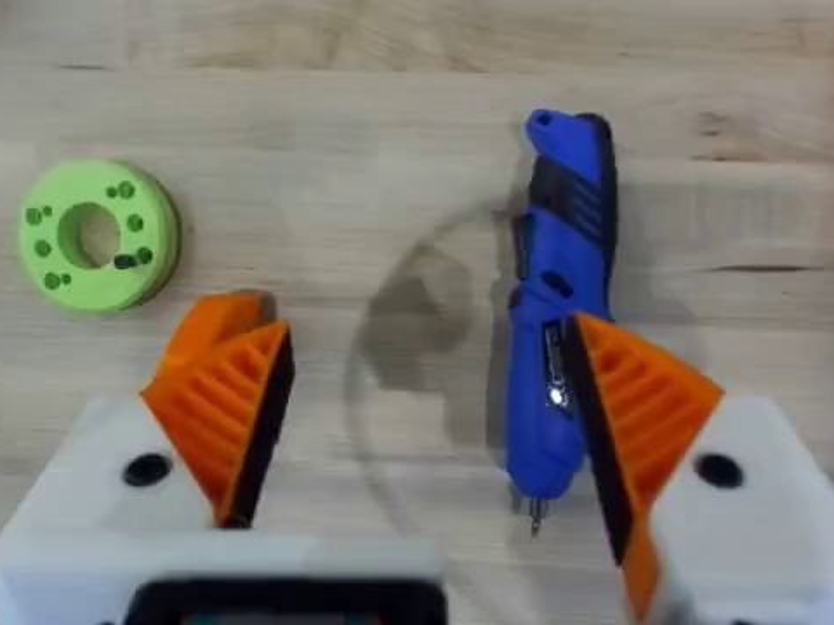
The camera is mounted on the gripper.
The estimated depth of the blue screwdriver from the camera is 0.33 m.
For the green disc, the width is 0.09 m.
